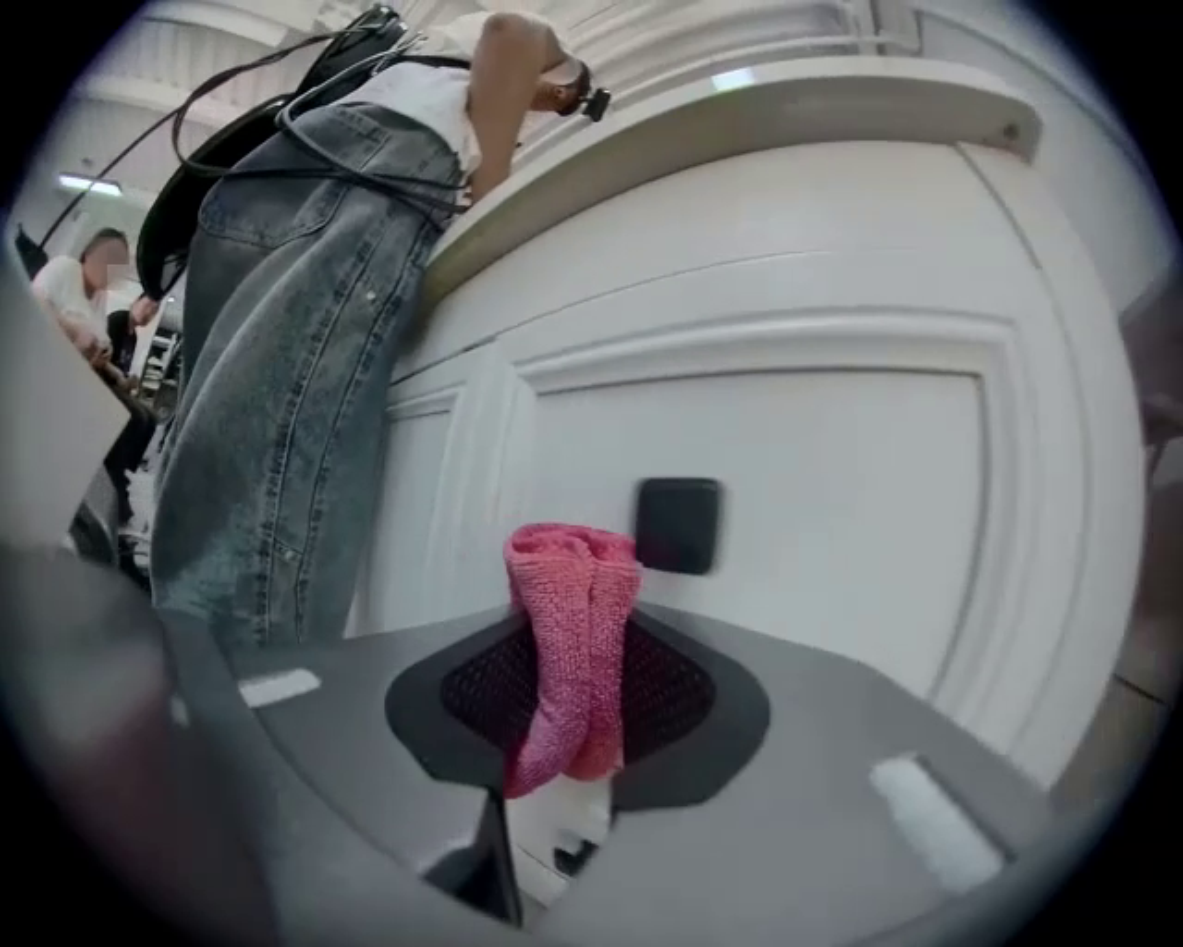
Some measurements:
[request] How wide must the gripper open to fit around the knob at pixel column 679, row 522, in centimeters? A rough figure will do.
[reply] roughly 3 cm
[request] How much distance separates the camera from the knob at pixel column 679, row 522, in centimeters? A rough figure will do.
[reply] roughly 8 cm
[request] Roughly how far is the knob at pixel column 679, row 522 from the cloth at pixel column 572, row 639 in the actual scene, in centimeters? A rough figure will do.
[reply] roughly 5 cm
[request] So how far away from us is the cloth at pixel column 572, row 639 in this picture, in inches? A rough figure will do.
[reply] roughly 3 in
